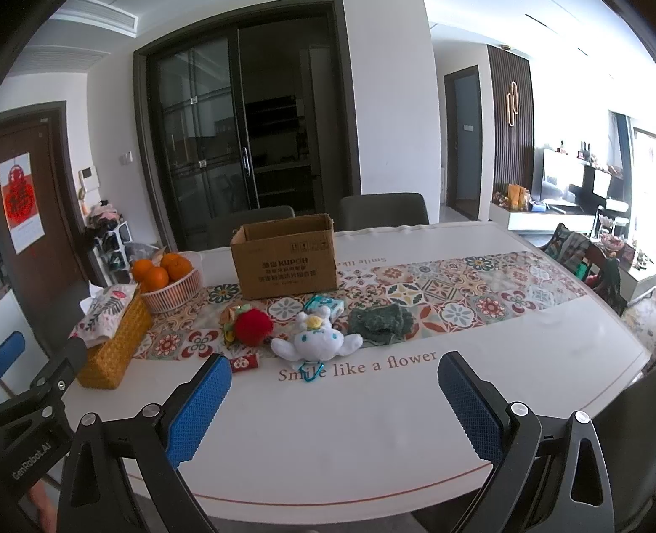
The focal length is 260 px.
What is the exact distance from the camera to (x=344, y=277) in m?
0.673

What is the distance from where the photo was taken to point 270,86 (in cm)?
160.6

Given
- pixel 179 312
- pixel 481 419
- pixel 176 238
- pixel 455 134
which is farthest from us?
pixel 455 134

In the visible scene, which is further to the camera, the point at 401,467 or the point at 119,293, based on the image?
the point at 119,293

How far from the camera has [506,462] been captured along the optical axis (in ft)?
0.131

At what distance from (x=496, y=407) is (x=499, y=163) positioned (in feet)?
10.458

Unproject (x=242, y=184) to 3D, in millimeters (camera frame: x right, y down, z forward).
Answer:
(-614, -592, 1736)

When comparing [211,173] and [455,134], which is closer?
[211,173]

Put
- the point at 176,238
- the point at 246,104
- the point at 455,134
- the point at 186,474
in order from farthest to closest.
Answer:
the point at 455,134
the point at 176,238
the point at 246,104
the point at 186,474

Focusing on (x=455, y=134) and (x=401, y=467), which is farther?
(x=455, y=134)

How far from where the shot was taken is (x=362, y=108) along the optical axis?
1.439m

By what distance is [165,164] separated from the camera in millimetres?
1589

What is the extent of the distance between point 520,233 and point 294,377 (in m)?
2.919

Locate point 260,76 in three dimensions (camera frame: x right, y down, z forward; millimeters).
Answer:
(-518, -1457, 1544)

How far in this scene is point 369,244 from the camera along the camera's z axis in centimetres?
84.0

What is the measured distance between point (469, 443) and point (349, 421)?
0.576 ft

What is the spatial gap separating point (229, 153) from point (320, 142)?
2.150ft

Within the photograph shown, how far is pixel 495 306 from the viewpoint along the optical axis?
49.4cm

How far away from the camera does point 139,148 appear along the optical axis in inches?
55.28

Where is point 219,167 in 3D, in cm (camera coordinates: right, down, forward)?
(-78.6, -72.4, 166.1)

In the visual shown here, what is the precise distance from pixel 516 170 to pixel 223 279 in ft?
10.595

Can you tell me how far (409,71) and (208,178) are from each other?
1.607m

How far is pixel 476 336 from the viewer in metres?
0.427
